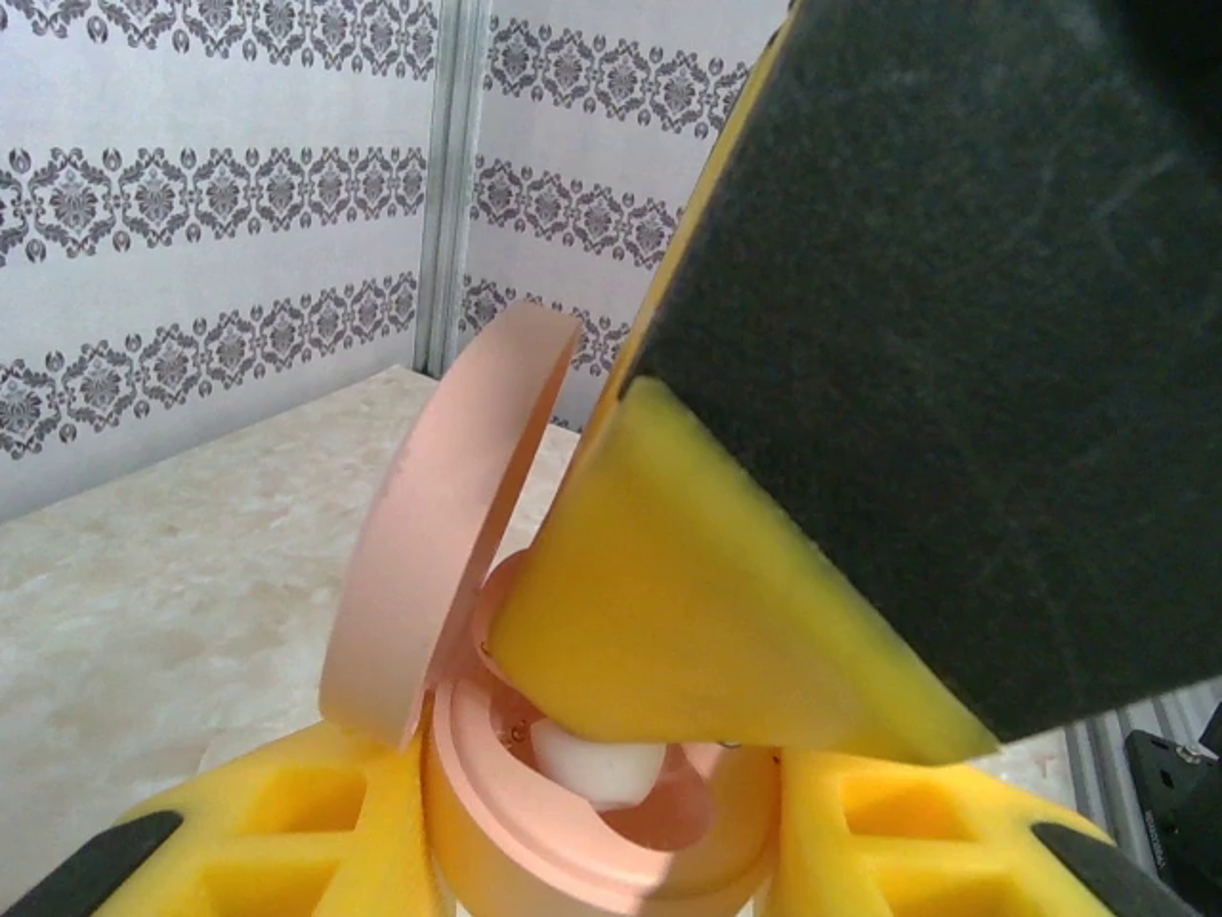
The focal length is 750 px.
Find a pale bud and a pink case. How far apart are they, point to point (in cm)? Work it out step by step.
Pale bud: at (602, 765), depth ≈ 7.1 cm
Pink case: at (573, 870), depth ≈ 6.5 cm
Offset in the image plane ≈ 0.7 cm
Depth offset = 7.1 − 6.5 = 0.6 cm
Total distance = √(offset in the image plane² + depth offset²) = √(0.7² + 0.6²) = 0.9 cm
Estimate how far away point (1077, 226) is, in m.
0.038
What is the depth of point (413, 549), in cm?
6.4
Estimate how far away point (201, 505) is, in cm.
56.9
